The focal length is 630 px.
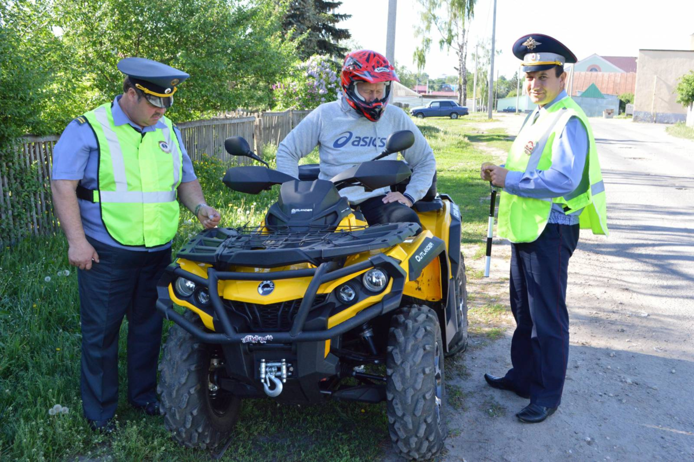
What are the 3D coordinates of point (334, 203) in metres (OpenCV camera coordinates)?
(-0.07, -0.15, 3.51)

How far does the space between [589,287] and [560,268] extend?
2.97 metres

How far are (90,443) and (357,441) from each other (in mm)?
1547

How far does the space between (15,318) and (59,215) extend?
1.83 metres

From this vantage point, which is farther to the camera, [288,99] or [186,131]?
[288,99]

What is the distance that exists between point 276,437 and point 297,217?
1.31 meters

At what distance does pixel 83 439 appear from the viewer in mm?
3629

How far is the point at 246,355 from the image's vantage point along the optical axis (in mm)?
2953

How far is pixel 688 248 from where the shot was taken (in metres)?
8.05

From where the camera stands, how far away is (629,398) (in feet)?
13.6

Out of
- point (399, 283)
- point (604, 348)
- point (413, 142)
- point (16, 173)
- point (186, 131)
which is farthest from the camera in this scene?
point (186, 131)

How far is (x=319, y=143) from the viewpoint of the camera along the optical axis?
4418mm

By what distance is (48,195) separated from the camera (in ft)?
22.2

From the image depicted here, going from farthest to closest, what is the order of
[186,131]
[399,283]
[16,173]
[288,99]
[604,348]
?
[288,99] > [186,131] > [16,173] > [604,348] > [399,283]

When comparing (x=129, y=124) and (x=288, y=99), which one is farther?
(x=288, y=99)

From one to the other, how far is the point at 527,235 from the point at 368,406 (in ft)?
4.84

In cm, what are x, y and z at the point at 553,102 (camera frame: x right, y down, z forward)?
(129, -80, 391)

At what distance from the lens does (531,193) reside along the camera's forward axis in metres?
3.75

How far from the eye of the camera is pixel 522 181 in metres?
3.76

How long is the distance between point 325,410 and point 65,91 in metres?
4.79

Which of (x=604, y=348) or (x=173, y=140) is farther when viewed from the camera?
(x=604, y=348)

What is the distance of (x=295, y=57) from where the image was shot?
18344 millimetres

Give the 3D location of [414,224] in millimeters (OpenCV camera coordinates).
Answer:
(353, -35, 3264)
